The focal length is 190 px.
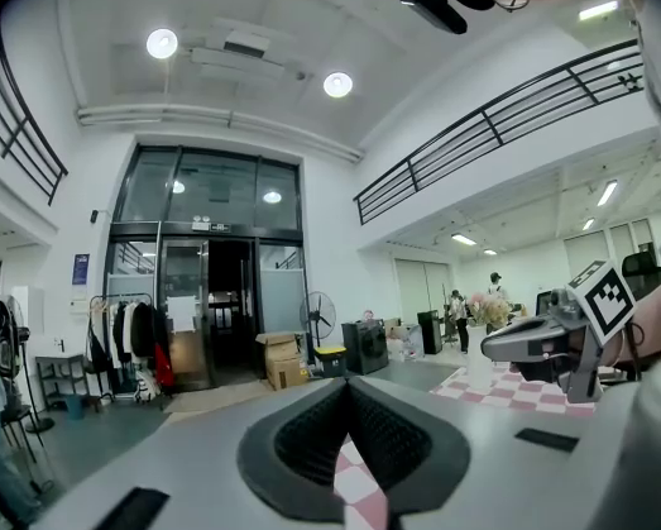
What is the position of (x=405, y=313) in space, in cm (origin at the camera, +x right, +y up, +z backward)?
(192.2, -122.7, -456.8)

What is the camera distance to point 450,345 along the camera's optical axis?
4013mm

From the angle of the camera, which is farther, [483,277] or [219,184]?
[483,277]

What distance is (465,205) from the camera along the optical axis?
7.829 ft

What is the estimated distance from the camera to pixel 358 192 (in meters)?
4.522

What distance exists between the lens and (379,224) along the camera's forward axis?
3.635 m

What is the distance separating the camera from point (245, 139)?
3.365 metres

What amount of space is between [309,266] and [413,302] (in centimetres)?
316.8

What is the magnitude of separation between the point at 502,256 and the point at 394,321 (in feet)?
14.720

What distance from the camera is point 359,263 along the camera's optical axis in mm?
4072

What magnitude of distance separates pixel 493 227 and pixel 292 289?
15.052ft

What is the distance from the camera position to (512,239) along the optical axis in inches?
159.38

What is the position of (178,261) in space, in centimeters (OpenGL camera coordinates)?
(-242.9, 11.0, -265.0)

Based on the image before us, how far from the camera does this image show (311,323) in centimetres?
338.1

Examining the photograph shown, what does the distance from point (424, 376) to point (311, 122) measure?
552.1 centimetres

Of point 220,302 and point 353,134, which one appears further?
point 353,134

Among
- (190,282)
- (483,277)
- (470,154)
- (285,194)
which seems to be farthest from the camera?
(483,277)

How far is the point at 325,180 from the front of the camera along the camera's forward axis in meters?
4.209

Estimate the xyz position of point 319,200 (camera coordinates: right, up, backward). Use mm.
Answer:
(-247, 1366, -3970)

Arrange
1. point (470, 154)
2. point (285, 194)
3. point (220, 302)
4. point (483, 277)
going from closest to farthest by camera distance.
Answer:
point (470, 154) → point (220, 302) → point (285, 194) → point (483, 277)

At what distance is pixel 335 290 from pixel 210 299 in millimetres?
2262

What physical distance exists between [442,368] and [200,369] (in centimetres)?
390.7
